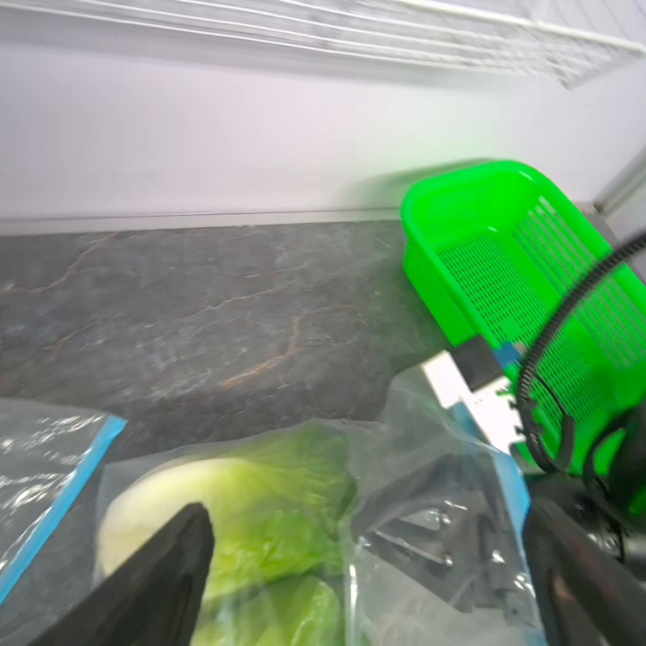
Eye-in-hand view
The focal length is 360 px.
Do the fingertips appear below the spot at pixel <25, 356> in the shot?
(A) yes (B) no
(A)

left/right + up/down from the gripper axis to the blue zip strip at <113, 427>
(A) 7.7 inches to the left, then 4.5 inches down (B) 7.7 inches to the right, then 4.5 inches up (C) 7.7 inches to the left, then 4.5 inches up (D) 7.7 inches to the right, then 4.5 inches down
(A)

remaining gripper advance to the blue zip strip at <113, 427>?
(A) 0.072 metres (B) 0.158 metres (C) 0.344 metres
(B)

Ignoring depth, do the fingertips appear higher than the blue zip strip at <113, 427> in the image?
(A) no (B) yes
(A)

